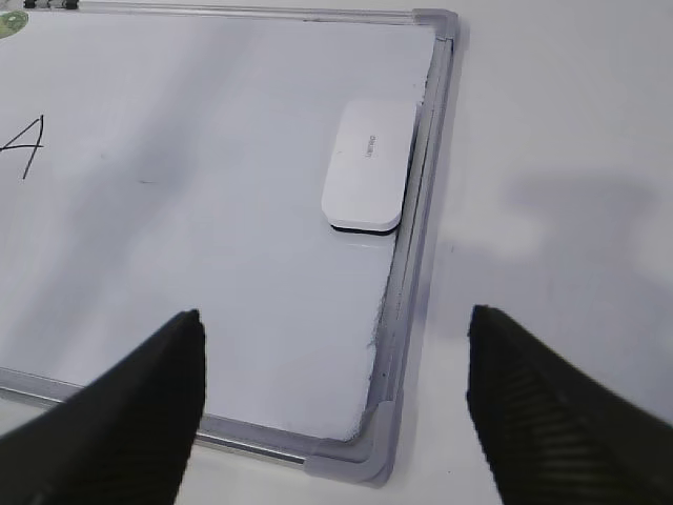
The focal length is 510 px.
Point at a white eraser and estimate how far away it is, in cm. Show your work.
Location: (363, 192)
Opposite edges: (331, 158), (407, 169)
Span in the image = sqrt((407 - 331)^2 + (169 - 158)^2) = 77 px
Real span: about 6.3 cm
Distance = focal length * real span / span in the image = 510 * 6.3 / 77 = 41.7 cm
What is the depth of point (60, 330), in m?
0.392
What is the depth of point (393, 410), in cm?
32.9
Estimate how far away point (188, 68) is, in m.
0.550
